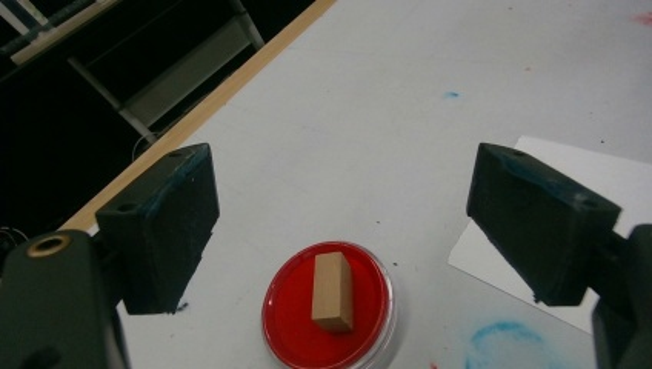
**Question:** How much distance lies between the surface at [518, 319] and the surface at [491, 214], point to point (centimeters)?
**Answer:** 10 centimeters.

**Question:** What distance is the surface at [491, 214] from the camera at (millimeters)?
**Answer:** 95 millimeters.

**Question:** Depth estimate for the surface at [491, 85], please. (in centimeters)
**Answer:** 27 centimeters.

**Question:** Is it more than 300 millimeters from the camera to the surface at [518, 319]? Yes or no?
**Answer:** No.

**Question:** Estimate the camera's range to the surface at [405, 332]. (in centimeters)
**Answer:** 18 centimeters.

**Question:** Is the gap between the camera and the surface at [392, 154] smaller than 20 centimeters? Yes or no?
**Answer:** No.

